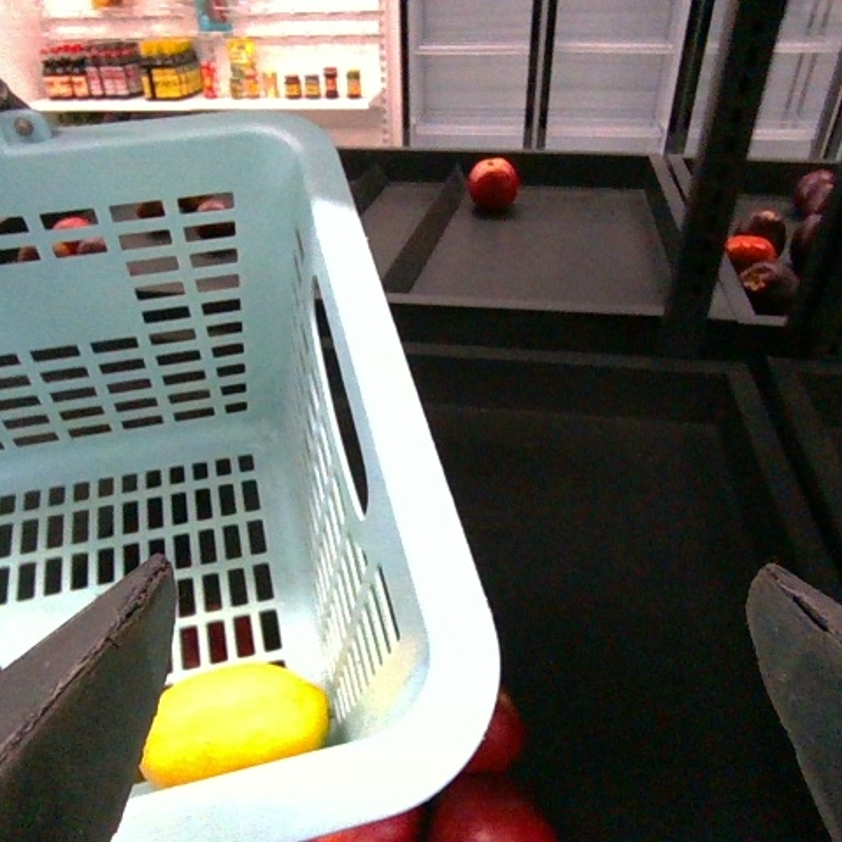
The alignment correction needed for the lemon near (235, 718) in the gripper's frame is 7.7 centimeters to the left and 17.7 centimeters down.
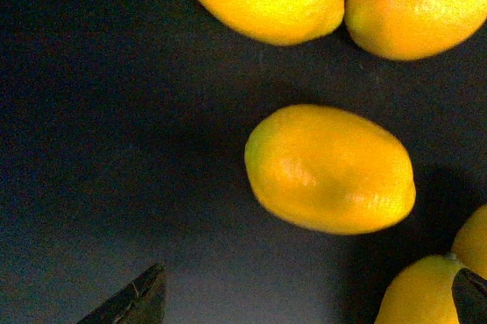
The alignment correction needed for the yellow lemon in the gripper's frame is 1.2 centimeters to the right and 1.1 centimeters up.
